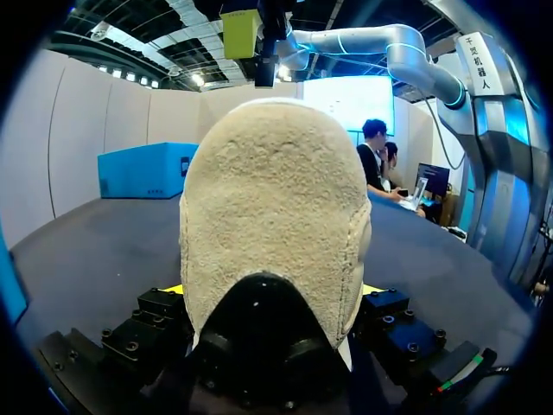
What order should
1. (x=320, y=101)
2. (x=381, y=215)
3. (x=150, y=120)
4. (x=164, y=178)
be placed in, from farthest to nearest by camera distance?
1. (x=150, y=120)
2. (x=320, y=101)
3. (x=164, y=178)
4. (x=381, y=215)

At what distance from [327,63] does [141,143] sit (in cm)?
380.4

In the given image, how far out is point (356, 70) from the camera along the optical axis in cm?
248.1

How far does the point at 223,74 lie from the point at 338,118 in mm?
3574

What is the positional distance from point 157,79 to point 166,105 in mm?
2220

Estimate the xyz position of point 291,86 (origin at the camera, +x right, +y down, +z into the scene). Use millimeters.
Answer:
(225, -1676, 2015)

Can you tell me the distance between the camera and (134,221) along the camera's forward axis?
253 millimetres

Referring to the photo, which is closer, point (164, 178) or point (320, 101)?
point (164, 178)

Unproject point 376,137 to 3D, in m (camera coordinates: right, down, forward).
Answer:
(0.839, -0.610, 1.254)

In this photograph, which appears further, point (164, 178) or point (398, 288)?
point (164, 178)

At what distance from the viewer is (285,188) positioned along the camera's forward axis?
48mm

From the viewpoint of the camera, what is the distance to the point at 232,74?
10.996 ft

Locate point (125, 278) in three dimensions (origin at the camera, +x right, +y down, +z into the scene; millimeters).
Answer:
(-145, 65, 124)

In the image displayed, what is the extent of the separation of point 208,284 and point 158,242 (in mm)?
203

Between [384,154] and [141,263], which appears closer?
[141,263]

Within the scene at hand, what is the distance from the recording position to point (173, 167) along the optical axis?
40.7 cm

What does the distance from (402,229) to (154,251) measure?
395 millimetres

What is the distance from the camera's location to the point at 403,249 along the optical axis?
209mm

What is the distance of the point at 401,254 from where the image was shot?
0.643ft

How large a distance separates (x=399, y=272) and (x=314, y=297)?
0.17m

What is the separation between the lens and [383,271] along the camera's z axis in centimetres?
16.5

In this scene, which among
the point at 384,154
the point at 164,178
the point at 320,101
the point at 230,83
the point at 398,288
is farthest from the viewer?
the point at 230,83

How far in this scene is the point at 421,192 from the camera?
103.9 centimetres
